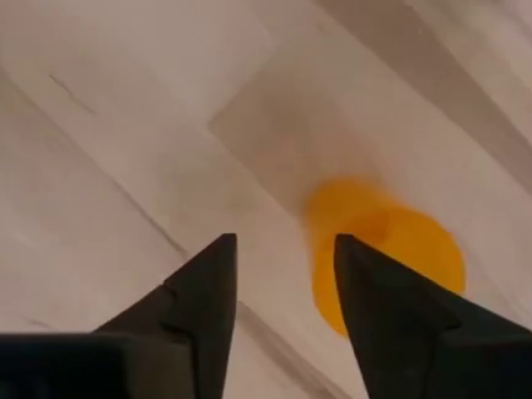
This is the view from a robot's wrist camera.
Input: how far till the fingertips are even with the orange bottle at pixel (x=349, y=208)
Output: about 6 cm
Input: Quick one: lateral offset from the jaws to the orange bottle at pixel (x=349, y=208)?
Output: right 3 cm
